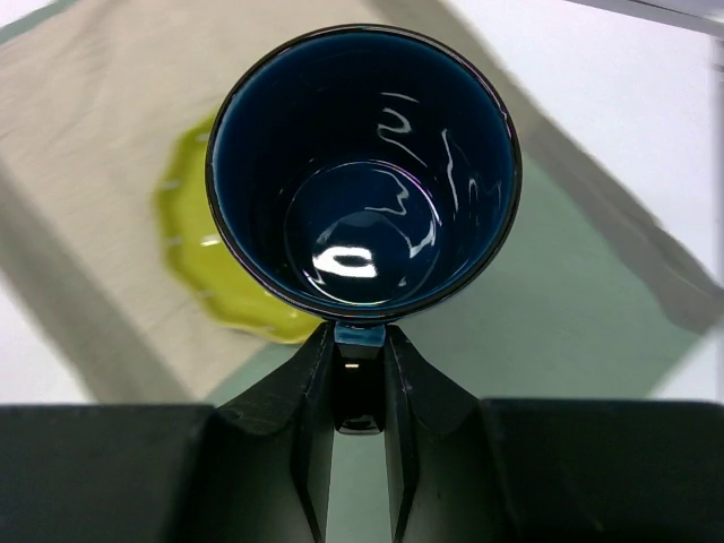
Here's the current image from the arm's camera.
- Is the dark blue cup farther from the camera than the yellow-green dotted plate, or is it the other way around?
- The yellow-green dotted plate.
- If you measured straight from the dark blue cup located at (x=363, y=158) to the yellow-green dotted plate located at (x=197, y=255) with a ruler, what would you get? Round it. Write numbers in words.
- Nineteen centimetres.
- Width of the dark blue cup please. Round it. Write numbers in words.
- Eight centimetres.
